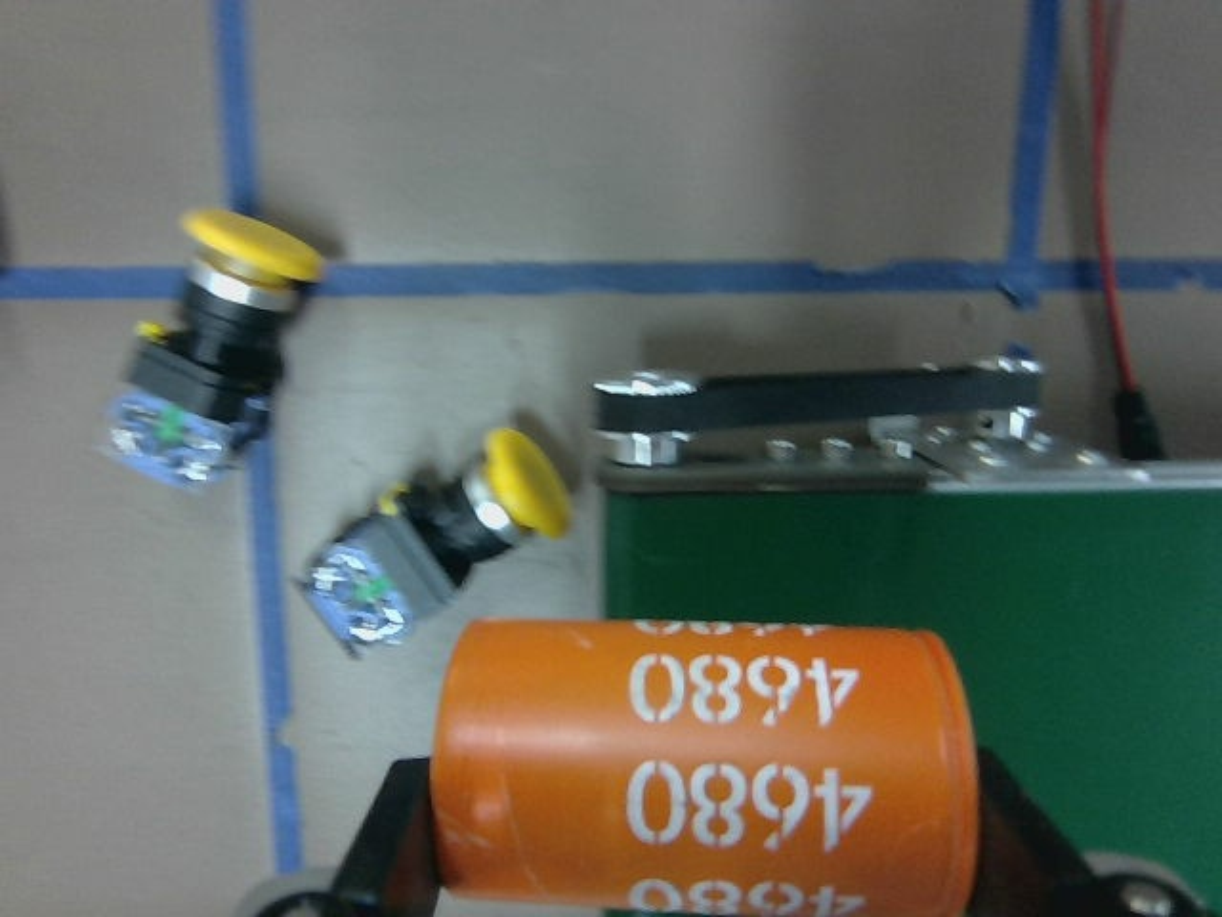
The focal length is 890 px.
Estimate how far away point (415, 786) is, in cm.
13.6
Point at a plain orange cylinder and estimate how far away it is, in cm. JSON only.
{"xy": [646, 765], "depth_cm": 12.7}
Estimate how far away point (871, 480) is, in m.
0.215
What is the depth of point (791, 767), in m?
0.126
